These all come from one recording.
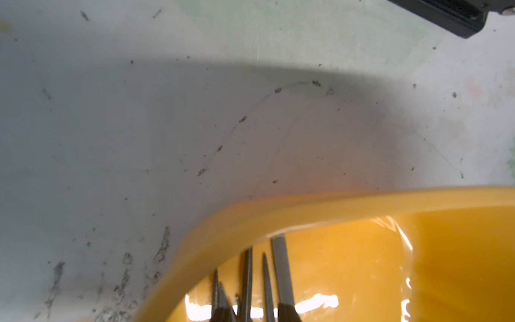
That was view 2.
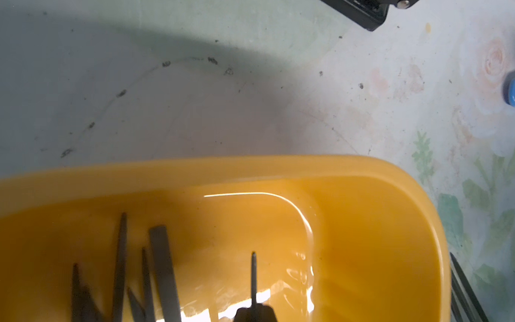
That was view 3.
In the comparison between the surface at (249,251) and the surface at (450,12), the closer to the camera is the surface at (249,251).
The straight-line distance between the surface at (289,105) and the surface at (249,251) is 3.0 inches.
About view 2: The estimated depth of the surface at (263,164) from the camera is 5.0 inches.
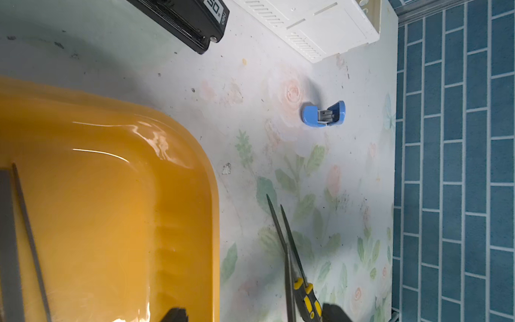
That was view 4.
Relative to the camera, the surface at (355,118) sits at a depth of 18.8 inches.
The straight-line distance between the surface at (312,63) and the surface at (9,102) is 13.2 inches.
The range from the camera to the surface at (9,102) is 3.8 inches.
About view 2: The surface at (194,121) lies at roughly 4.6 inches from the camera.
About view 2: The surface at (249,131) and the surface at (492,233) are 4.5 inches apart.
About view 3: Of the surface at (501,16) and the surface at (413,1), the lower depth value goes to the surface at (413,1).
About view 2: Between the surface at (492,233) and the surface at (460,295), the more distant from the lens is the surface at (460,295).
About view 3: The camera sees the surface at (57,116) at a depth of 3.8 inches.
